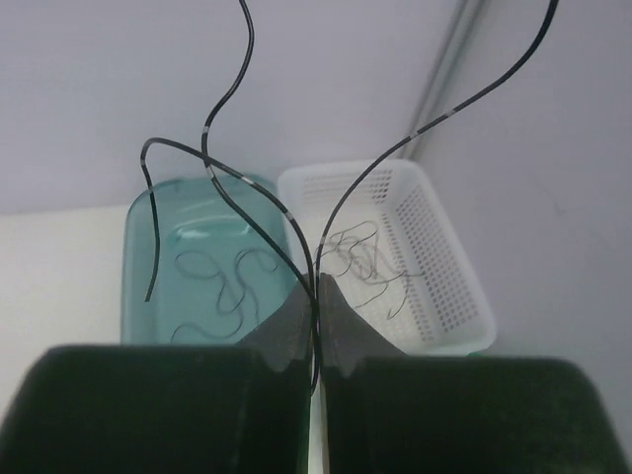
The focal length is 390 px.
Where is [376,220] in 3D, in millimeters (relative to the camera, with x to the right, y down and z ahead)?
(114, -39, 758)

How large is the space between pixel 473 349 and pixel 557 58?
0.367 m

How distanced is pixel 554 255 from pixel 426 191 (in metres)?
0.267

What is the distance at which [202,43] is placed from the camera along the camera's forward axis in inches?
19.45

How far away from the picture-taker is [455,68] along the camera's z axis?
58.0 centimetres

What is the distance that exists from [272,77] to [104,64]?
21.9cm

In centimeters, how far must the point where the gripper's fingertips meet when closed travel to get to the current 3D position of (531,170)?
43.1

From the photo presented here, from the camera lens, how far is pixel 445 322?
0.629 m

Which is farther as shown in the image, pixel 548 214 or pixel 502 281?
pixel 502 281

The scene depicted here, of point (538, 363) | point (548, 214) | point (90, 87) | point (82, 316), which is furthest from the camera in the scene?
point (82, 316)

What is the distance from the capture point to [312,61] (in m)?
0.546

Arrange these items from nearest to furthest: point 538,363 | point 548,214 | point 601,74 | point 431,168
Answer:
1. point 538,363
2. point 601,74
3. point 548,214
4. point 431,168

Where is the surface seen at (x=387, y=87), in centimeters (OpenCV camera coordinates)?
(10.9, -24.2, 60.7)

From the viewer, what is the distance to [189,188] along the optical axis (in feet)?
2.190

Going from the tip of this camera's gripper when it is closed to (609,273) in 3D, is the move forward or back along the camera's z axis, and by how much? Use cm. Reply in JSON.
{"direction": "forward", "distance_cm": 24.2}

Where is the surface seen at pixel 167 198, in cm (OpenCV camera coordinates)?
(-25.9, -7.1, 65.7)

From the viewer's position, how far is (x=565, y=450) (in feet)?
0.095

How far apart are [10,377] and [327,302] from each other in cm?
63.5

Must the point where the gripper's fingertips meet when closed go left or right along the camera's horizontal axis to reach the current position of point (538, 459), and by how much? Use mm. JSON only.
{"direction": "right", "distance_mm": 18}

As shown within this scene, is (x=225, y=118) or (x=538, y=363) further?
(x=225, y=118)

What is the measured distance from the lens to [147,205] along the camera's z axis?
63.6 cm

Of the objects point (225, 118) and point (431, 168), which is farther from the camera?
point (431, 168)

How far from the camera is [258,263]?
673mm

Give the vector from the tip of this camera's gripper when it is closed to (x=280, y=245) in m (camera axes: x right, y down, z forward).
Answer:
(-0.064, -0.009, 0.526)

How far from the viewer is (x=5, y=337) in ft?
1.857

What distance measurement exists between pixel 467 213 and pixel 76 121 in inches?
23.77

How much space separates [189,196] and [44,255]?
26.3 cm
